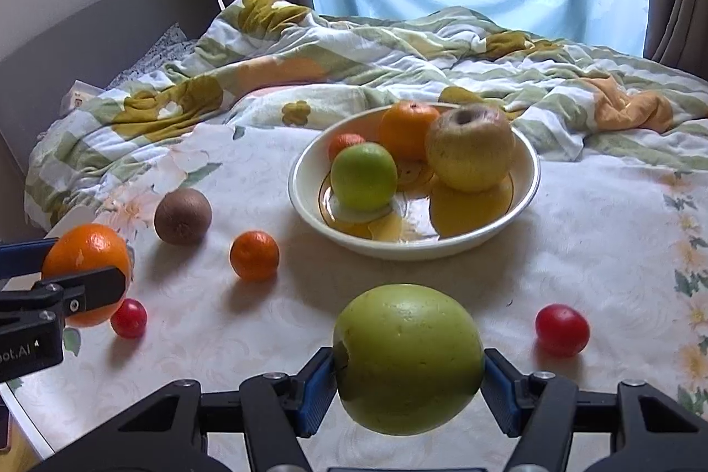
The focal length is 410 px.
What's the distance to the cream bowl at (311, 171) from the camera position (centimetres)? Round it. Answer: 34 centimetres
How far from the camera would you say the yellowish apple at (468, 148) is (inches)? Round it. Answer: 11 inches
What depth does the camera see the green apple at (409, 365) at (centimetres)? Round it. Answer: 11 centimetres
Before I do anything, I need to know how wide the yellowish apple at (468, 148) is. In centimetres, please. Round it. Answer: 7 centimetres
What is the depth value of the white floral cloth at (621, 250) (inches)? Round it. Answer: 11 inches
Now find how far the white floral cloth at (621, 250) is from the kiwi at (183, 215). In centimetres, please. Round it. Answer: 35 centimetres
